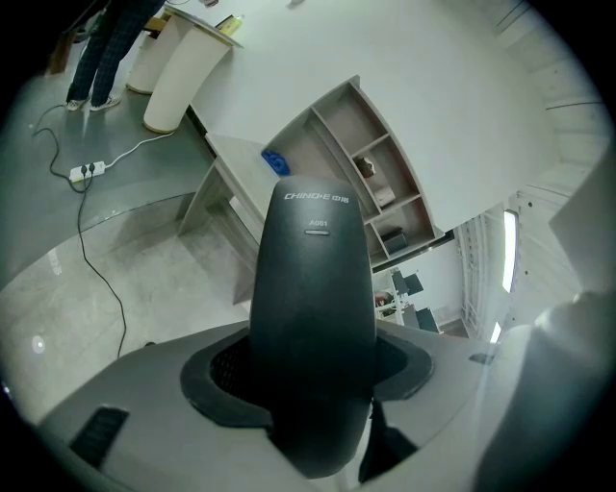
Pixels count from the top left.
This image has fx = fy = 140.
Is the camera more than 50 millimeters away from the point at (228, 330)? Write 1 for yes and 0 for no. 1
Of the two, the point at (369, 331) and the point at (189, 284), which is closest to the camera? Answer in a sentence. The point at (369, 331) is the nearer one.
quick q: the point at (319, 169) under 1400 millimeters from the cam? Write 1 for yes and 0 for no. 1
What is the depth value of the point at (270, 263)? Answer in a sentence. The point at (270, 263) sits about 82 millimeters away.
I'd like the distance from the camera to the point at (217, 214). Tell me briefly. Depth: 817 millimeters.
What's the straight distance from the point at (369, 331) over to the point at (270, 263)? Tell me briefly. Roughly 65 millimeters in a straight line.
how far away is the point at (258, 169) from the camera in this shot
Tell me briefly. Depth: 575 millimeters.
